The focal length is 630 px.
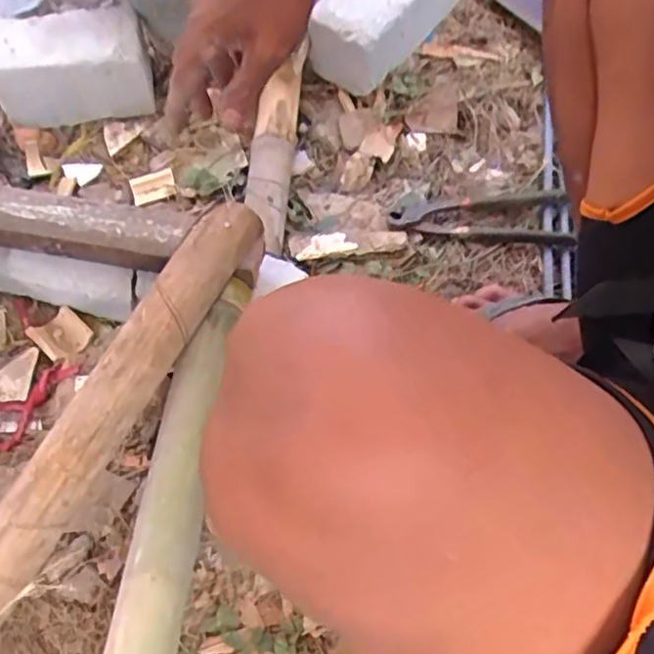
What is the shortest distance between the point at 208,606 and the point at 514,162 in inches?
25.84

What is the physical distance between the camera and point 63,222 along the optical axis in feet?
2.17

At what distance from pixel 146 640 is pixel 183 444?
165 millimetres

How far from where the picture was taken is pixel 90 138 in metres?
0.87

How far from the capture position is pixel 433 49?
0.95 m

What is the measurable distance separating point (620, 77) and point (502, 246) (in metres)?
0.39

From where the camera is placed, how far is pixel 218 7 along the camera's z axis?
0.44 m

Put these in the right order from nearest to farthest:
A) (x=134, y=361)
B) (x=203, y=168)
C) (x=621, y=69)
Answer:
(x=621, y=69) < (x=134, y=361) < (x=203, y=168)

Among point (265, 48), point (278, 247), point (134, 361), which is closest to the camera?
point (265, 48)

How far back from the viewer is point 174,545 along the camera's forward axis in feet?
1.70

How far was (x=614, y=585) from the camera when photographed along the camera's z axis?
230mm

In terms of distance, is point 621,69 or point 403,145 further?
point 403,145

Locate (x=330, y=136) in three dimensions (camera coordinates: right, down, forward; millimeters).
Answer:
(3, -257, 875)

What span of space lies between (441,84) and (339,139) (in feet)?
0.51

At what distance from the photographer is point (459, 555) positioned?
8.59 inches

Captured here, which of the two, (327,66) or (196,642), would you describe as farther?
(327,66)

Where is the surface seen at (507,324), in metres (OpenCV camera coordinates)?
(0.186, -0.002, 0.670)

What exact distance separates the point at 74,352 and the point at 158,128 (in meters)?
0.34

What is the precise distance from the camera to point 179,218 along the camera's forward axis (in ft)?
2.17

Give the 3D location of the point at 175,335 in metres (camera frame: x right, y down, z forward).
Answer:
(-0.143, 0.009, 0.586)

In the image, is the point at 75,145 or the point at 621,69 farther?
the point at 75,145

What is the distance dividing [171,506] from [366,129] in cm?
56.9

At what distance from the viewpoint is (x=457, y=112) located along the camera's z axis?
89.7cm
